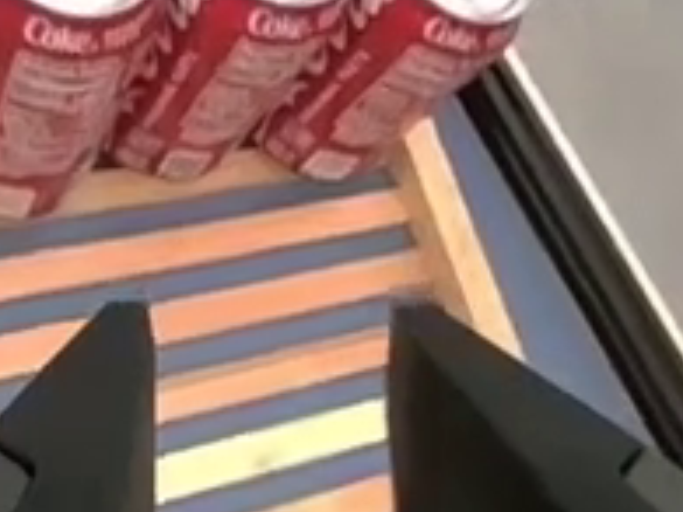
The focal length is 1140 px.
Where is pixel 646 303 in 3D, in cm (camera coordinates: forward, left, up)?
(50.6, -12.5, -1.9)

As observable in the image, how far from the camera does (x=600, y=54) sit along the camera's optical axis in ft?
5.56

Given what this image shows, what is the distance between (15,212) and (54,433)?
33.0 cm

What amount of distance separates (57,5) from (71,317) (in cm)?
13.7

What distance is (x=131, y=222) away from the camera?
0.42 m

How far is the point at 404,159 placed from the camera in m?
0.48

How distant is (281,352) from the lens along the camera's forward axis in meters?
0.43

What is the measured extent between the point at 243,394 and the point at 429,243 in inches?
4.17

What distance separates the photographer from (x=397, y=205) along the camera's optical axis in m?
0.48

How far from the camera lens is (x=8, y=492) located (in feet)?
0.22

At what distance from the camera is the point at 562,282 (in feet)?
1.68

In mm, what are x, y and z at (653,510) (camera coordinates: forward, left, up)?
(71, -18, -15)

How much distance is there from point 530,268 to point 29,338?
0.22 meters

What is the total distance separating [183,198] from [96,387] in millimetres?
357

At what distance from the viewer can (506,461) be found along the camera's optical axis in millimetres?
78

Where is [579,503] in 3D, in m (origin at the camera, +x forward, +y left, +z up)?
(0.071, -0.014, -0.014)

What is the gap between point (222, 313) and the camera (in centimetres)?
42.7
